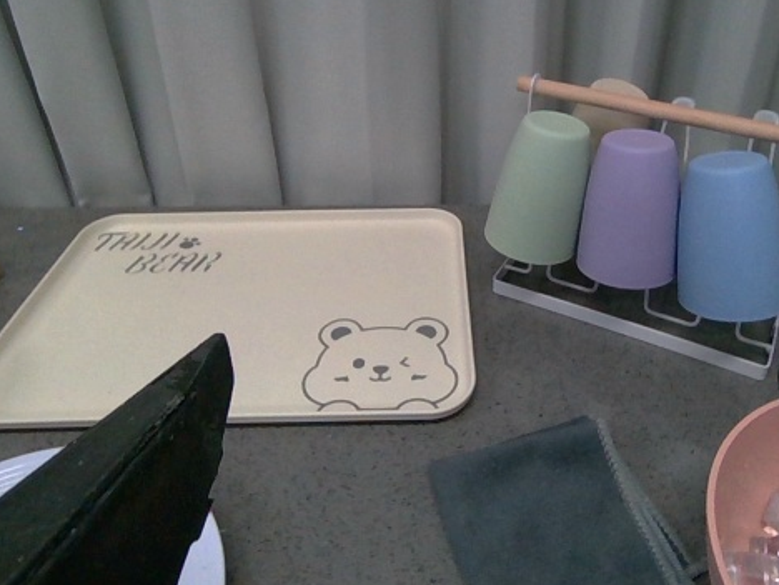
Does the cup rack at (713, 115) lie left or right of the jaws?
right
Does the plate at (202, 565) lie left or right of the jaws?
left
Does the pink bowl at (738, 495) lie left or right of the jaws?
right
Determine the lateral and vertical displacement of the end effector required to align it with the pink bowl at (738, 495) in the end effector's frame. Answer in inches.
5.8 inches right, 9.3 inches down
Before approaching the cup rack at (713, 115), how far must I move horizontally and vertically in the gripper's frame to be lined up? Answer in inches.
7.7 inches right, 4.8 inches down
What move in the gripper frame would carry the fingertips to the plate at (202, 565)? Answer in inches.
5.2 inches left, 10.4 inches down, 4.9 inches forward
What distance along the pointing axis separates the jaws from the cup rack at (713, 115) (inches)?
15.1 inches
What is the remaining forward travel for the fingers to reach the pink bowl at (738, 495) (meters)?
0.146 meters
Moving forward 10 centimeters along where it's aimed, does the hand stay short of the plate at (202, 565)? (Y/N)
Y
